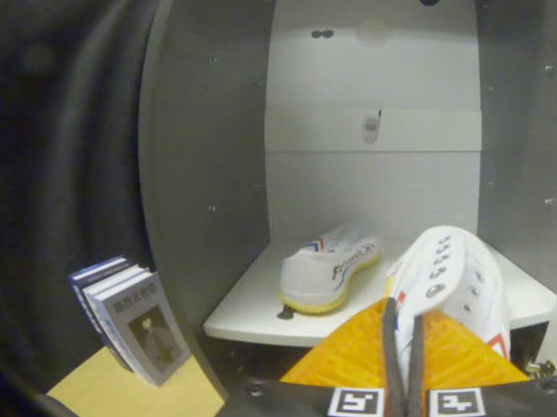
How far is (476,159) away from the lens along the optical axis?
426 millimetres

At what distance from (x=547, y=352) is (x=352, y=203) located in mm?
358

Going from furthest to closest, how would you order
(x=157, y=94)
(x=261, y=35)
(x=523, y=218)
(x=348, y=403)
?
(x=261, y=35) → (x=523, y=218) → (x=157, y=94) → (x=348, y=403)

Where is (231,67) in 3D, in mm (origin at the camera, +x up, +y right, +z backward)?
(176, -66, -342)

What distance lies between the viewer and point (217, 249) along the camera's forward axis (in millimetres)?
335

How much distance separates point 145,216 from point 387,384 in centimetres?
20.8

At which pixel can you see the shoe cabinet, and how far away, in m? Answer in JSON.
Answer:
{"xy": [210, 128], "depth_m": 0.316}

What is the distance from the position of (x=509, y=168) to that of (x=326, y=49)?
1.111ft

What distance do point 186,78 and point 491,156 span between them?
407 mm

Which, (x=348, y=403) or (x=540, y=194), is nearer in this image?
(x=348, y=403)

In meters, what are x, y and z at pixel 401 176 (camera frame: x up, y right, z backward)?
(0.054, 0.182, -0.461)

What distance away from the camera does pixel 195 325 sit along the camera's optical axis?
27.3 centimetres

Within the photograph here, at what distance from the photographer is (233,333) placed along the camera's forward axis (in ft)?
0.881

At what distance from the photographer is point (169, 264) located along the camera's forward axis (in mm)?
250

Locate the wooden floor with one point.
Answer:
[140,406]

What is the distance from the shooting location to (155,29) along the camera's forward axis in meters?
0.203

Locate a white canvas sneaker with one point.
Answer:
(453,283)

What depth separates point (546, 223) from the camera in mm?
247

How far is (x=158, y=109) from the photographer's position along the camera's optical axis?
228 millimetres

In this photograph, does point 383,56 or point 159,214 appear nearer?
point 159,214
